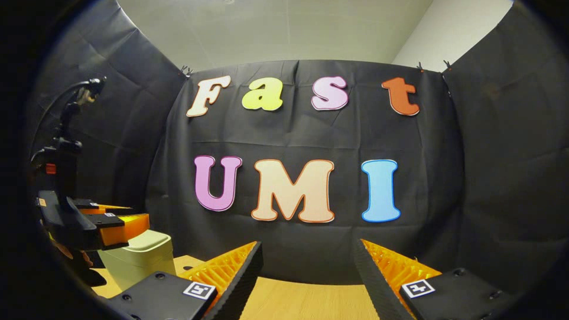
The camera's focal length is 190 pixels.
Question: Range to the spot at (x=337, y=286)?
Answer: approx. 60.3 cm

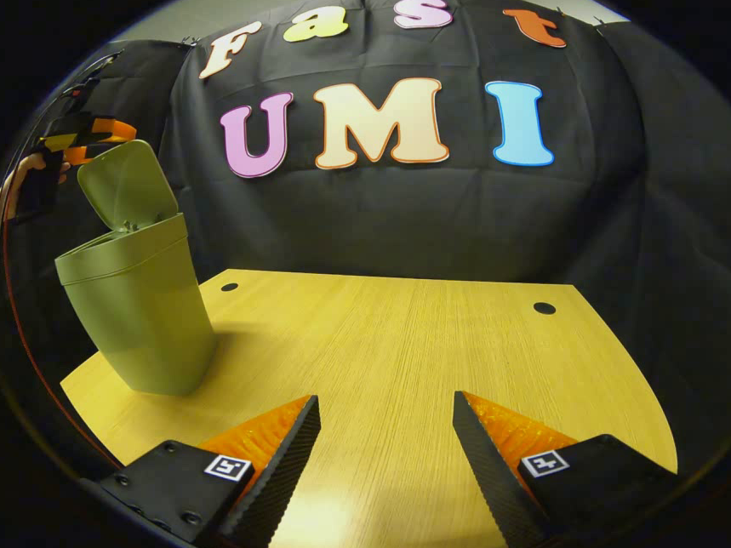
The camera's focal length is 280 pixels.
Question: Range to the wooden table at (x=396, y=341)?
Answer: approx. 43.5 cm

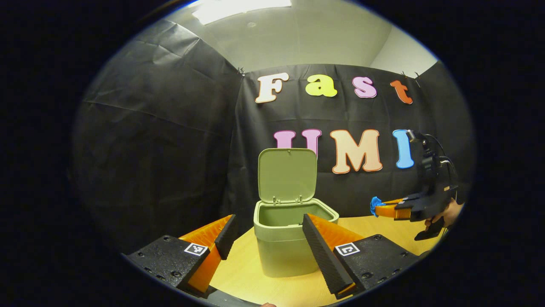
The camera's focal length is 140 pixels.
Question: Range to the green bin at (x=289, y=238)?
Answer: approx. 23.4 cm

